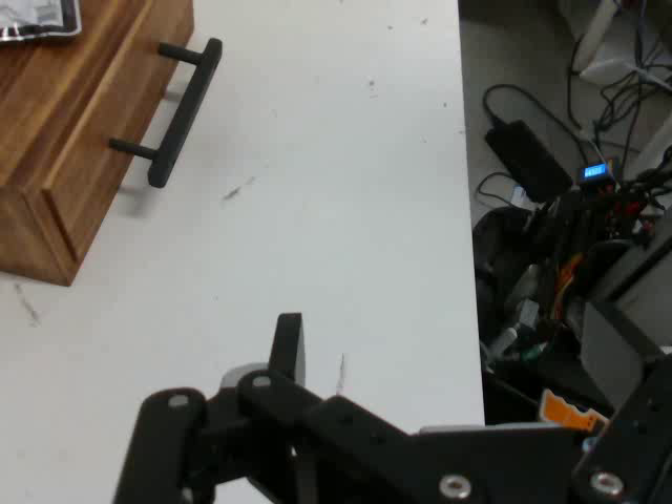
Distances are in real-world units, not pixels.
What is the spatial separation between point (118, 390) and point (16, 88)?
0.222 meters

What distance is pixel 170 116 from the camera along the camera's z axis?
600 mm

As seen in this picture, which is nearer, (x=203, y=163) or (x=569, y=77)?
(x=203, y=163)

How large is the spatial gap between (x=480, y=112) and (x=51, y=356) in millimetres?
1729

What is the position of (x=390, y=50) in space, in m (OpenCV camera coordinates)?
(0.059, -0.224, 0.711)

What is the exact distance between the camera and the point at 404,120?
65.8 cm

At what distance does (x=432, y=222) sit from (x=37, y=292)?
1.116 feet

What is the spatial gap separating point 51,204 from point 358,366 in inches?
9.99

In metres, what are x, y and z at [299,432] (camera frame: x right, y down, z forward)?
(-0.007, 0.033, 0.117)

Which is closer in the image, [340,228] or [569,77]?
[340,228]

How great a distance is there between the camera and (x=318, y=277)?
54.2 centimetres

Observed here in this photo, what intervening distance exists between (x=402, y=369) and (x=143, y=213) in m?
0.254

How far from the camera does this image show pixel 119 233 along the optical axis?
1.734ft

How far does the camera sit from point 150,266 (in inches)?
20.42

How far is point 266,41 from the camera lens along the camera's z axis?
2.246ft

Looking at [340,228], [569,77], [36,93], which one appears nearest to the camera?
[36,93]

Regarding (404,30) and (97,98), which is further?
(404,30)

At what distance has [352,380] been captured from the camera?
0.499 metres

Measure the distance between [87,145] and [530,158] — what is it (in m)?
1.473

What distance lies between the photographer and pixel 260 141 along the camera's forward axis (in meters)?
0.610

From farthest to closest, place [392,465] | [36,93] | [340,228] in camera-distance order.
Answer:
[340,228]
[36,93]
[392,465]

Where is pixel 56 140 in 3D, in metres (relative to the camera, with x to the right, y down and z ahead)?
(-0.186, -0.074, 0.425)

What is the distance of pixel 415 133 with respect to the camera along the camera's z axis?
2.131 ft
